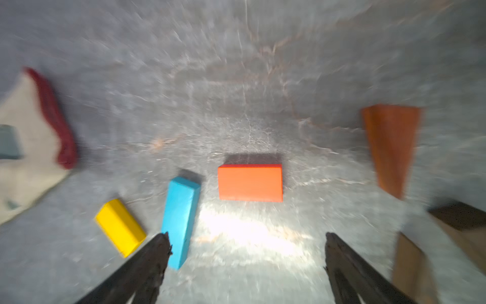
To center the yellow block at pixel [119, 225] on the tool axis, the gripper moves 5.7 in to the left and 2.9 in down.
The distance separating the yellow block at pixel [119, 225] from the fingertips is 7.0 in.
